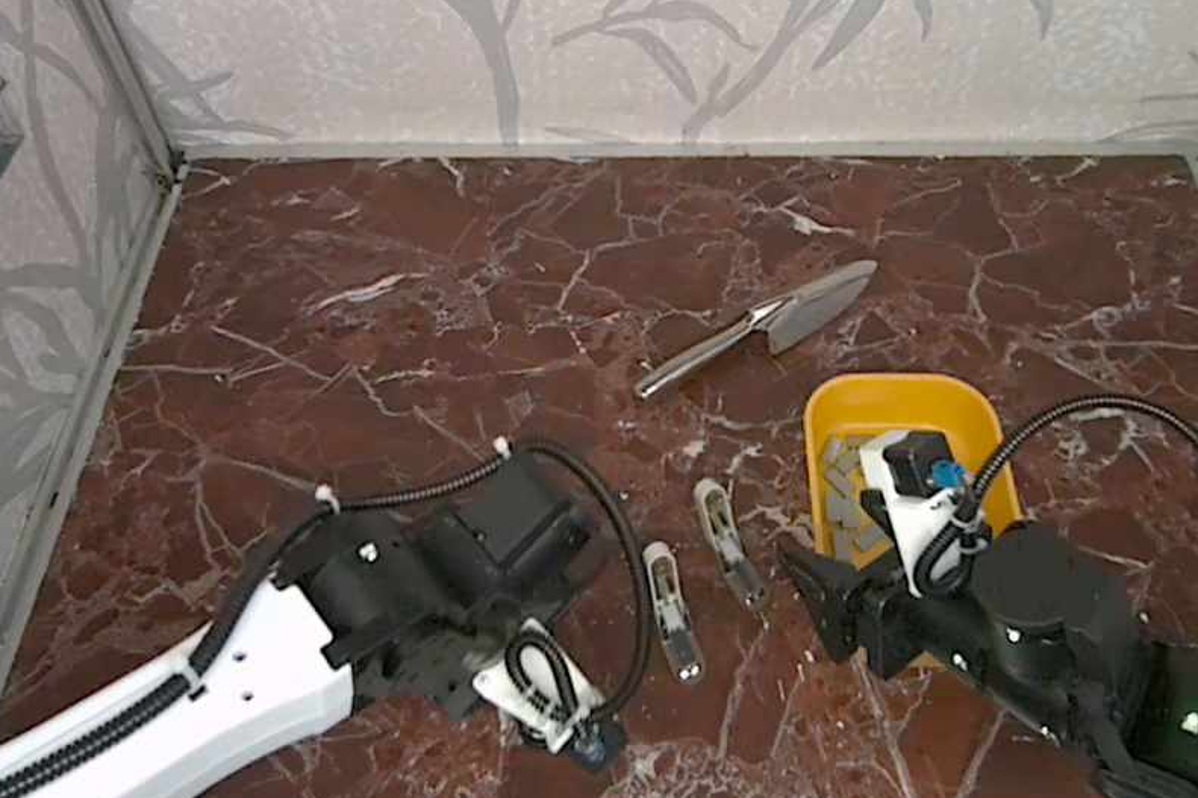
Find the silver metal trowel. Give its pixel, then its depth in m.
(791, 317), 1.086 m
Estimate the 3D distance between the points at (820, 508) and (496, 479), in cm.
37.7
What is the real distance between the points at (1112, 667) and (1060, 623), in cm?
4.4
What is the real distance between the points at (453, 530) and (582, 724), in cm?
14.8
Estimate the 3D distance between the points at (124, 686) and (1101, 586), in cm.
45.3
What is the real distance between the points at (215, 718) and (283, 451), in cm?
55.2
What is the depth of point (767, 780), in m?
0.831
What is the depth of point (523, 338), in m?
1.084
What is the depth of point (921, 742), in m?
0.849
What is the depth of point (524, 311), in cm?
110.3
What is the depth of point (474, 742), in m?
0.845
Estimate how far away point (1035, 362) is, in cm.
107.4
